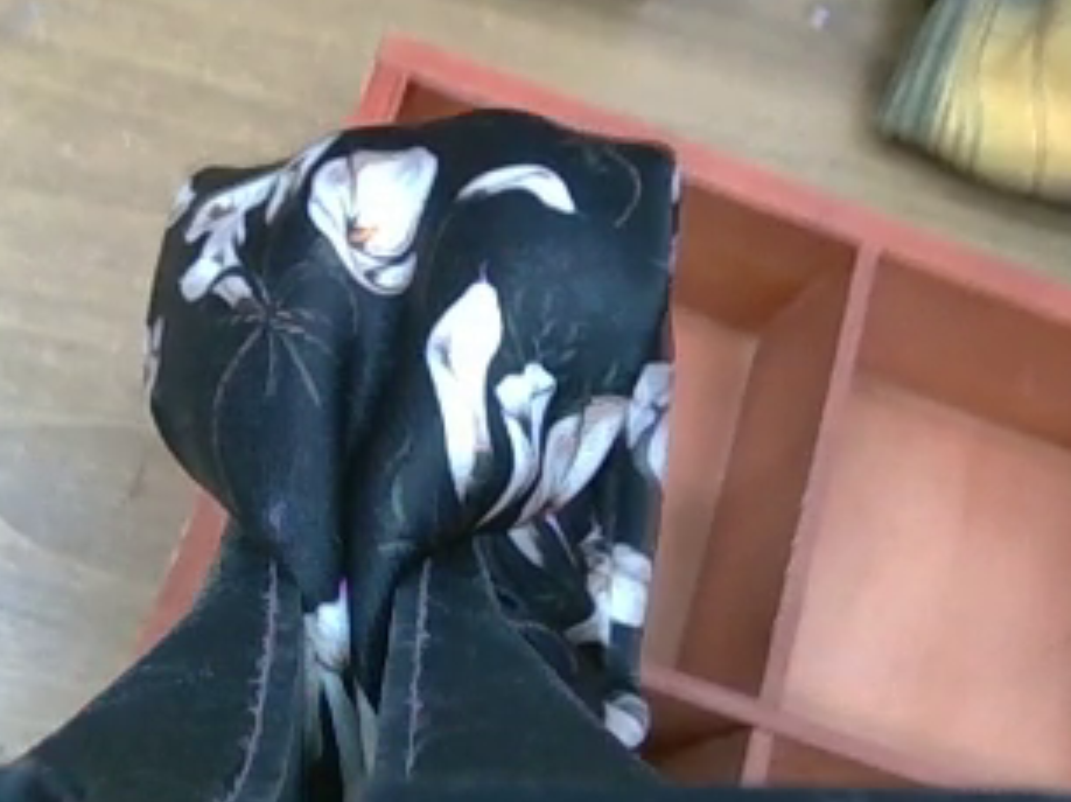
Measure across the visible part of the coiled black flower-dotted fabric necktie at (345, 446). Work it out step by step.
True size: about 4.8 cm
Edge pixels: (165, 440), (662, 458)
Size in the image = sqrt((662 - 165)^2 + (458 - 440)^2) = 497 px
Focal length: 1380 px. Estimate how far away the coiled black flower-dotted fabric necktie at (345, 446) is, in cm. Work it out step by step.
Distance from the camera = focal length * true size / size in the image = 1380 * 4.8 / 497 = 13.3 cm
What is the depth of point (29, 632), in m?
0.235
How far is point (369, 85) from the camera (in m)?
0.226
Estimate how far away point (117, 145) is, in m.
0.269
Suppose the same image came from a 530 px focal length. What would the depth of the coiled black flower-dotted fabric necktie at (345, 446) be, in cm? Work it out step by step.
Distance from the camera = focal length * true size / size in the image = 530 * 4.8 / 497 = 5.1 cm
